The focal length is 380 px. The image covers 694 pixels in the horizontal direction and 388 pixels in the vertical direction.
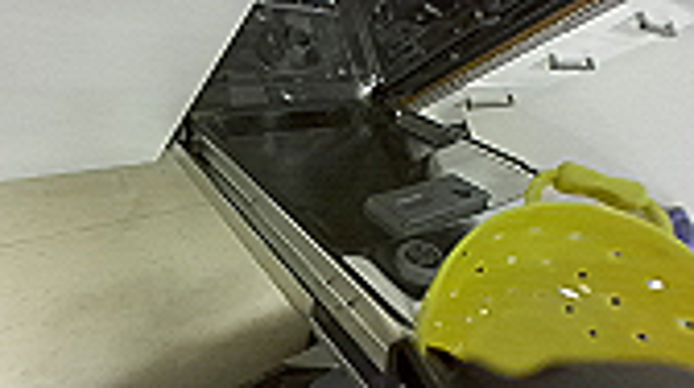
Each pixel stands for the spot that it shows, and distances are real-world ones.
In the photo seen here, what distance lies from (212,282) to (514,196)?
70.6 centimetres

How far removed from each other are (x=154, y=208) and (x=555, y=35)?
949mm

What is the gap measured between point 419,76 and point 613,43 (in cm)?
45.8

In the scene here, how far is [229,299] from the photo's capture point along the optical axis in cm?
92.8

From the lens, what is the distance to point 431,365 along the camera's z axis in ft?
0.416

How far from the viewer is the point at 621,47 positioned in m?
0.932

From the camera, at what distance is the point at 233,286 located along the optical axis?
942 mm

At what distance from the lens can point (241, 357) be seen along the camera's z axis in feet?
2.991

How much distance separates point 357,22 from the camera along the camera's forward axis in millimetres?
1044

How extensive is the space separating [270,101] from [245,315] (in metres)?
0.538

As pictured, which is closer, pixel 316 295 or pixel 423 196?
pixel 316 295

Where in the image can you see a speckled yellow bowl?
(568, 282)

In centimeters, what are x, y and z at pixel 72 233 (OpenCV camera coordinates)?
(-57.3, 8.2, 78.1)

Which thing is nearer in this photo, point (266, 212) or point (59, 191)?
point (266, 212)

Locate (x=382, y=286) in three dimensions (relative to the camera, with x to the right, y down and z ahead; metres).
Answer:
(0.036, 0.095, 0.383)

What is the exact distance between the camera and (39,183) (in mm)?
774

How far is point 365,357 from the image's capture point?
1.311 ft

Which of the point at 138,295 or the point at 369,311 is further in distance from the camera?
the point at 138,295
